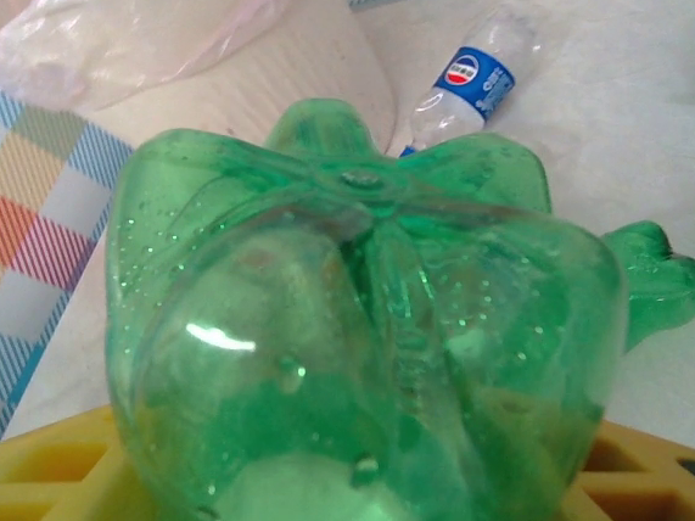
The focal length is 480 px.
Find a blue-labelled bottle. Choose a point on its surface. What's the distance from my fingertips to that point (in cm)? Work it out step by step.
Where the fingertips would meet: at (319, 414), depth ≈ 9.3 cm
Blue-labelled bottle: at (494, 59), depth ≈ 38.5 cm
Forward = object depth − fingertip depth = 38.5 − 9.3 = 29.2 cm
Right of the fingertips ≈ 14.6 cm
Down from the fingertips ≈ -17.7 cm
Total distance = √(forward² + right² + down²) = √(29.2² + 14.6² + (-17.7)²) = 37.1 cm
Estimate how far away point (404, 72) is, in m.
0.514
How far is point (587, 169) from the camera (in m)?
0.360
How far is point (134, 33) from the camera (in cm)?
28.2
